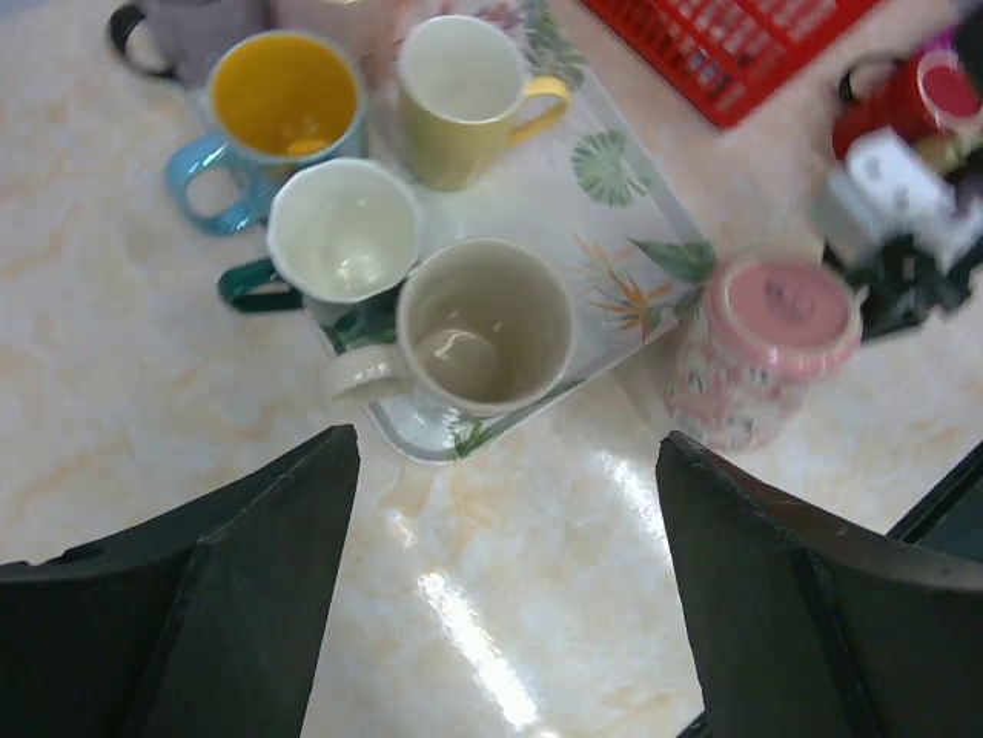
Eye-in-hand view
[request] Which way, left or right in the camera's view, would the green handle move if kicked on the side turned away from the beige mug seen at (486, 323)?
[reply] right
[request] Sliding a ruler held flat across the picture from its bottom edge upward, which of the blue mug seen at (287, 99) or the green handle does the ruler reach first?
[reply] the green handle
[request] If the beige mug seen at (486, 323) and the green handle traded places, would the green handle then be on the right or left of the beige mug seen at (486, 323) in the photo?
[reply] right
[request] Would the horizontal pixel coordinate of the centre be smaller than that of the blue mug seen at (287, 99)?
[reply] no
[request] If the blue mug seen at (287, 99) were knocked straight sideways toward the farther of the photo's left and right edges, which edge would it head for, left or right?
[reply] right
